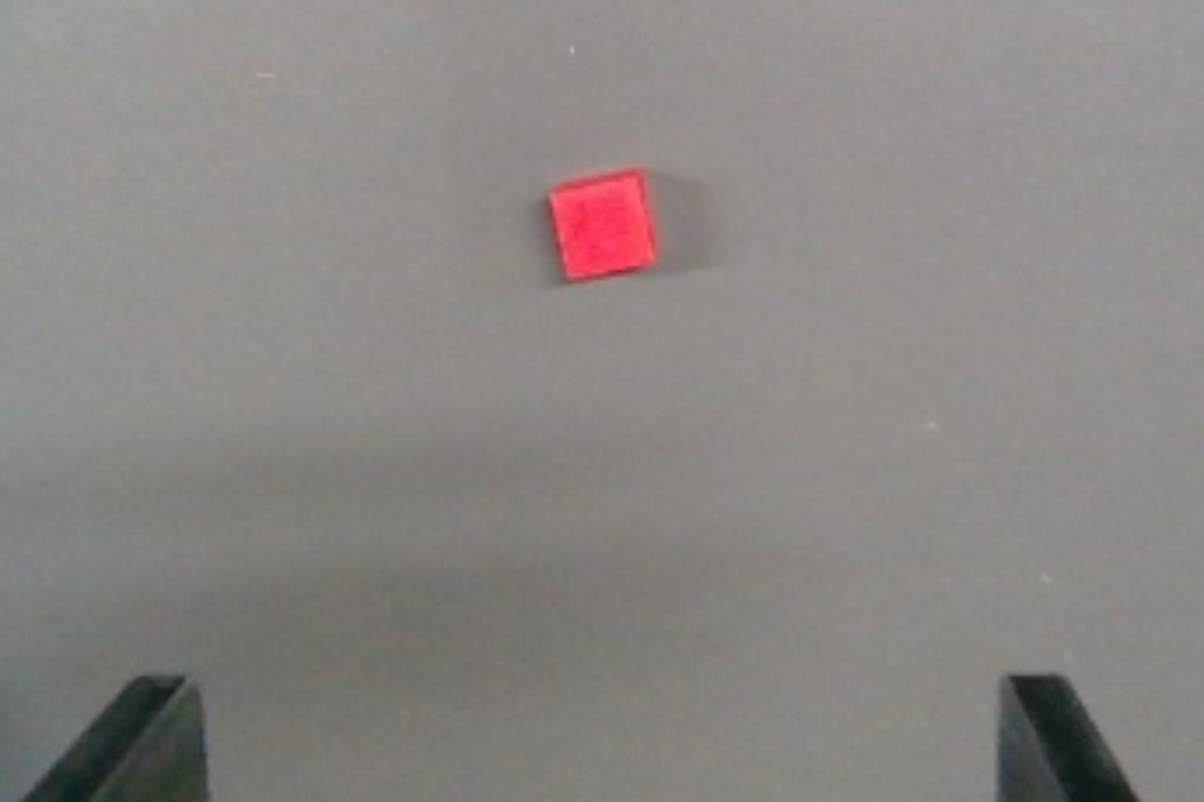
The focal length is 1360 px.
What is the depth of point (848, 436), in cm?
58.8
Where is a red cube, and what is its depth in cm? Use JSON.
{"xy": [603, 215], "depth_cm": 55.6}
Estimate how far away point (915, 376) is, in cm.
58.3
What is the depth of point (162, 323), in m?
0.59
